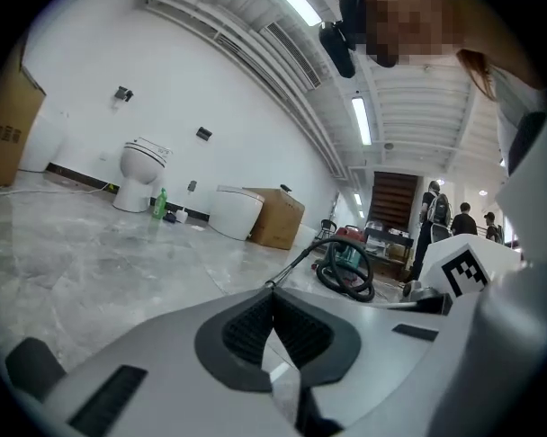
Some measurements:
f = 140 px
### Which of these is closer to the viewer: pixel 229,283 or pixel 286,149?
pixel 229,283

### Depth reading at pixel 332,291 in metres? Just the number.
0.66

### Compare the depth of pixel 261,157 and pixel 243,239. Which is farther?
pixel 261,157

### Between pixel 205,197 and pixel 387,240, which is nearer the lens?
pixel 205,197

